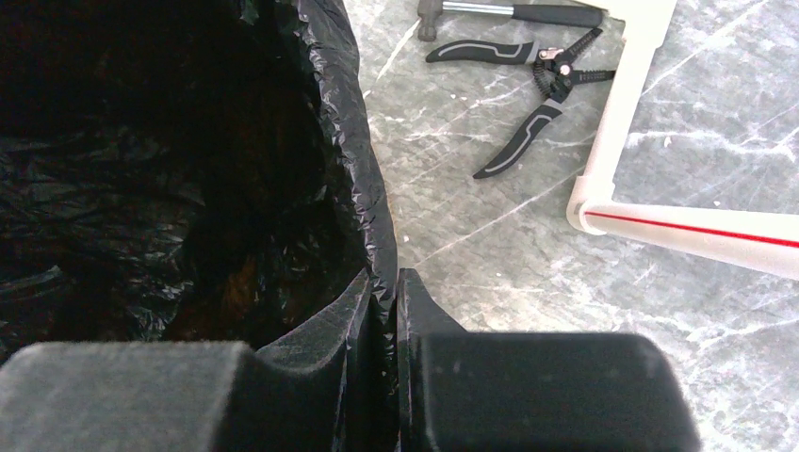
Prompt: After a horizontal flip (left swapped with right), which half of the image would the part of the trash bin @ <195, 217> be in, left or right?
Response: right

Prompt: Suppose the image is mirrored across its vertical midline. Is the white pipe @ <747, 239> then left or right of centre?
Response: left

Prompt: If this photo were flipped left-to-right, on which side would the trash bin @ <195, 217> appear, right or left?
Response: right

